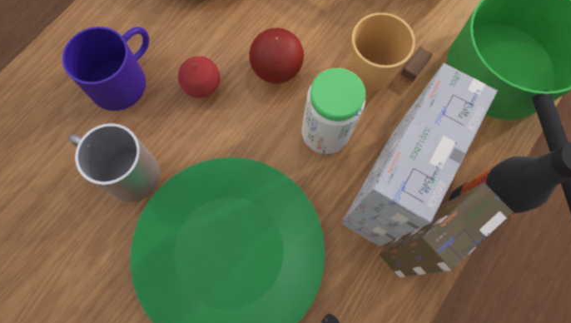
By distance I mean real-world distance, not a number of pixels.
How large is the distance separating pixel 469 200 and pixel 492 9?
0.37 m

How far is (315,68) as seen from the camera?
679 mm

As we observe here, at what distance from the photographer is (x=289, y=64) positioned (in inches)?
24.12

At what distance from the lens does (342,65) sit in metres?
0.68

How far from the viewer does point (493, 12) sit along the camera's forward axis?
0.67 m

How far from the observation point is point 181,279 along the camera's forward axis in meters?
0.58

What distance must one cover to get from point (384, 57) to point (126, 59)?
1.214ft

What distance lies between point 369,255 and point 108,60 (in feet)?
1.57

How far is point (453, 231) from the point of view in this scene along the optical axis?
1.400 feet

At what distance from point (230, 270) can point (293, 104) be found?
10.02 inches

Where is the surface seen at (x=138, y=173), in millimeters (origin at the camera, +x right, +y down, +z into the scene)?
(-181, 15, 542)

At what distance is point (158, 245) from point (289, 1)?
0.43 m

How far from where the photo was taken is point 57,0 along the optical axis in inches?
60.65

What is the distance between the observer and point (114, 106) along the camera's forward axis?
635mm

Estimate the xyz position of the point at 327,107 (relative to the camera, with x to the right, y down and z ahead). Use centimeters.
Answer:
(4.8, -6.2, 51.1)

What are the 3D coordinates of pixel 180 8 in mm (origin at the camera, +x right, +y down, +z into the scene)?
(-170, -247, 704)

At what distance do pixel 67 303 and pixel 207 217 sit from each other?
0.683 ft

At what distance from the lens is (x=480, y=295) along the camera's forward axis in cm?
129.3
